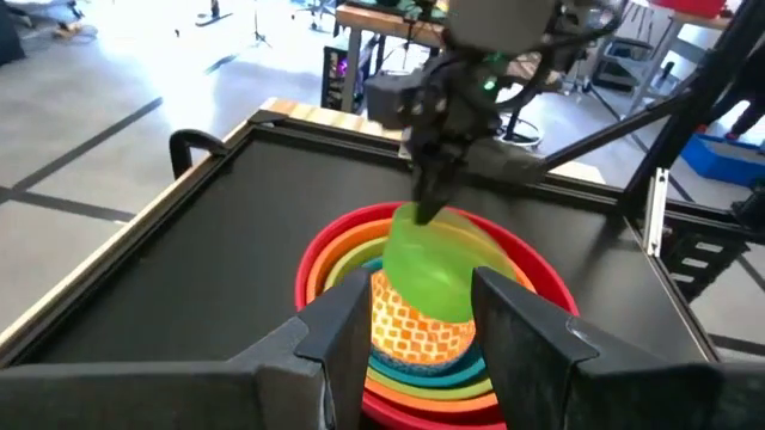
For alignment with the blue bowl at <452, 376>, the direction of travel is right.
For alignment with the red bowl at <530, 262>, the direction of travel is right.
To line the gripper up with the blue bowl at <452, 376> in its own frame, it must move 17.6 centimeters down.
